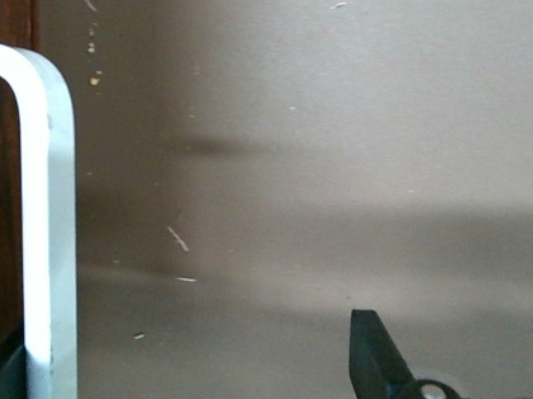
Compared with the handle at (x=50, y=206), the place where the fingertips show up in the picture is lower.
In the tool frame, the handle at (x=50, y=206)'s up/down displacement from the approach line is 4.8 cm up.
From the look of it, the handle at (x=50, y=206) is 12.1 cm from the camera.
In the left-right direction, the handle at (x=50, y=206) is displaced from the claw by 3.6 cm to the left.
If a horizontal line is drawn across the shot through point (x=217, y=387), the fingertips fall above it.
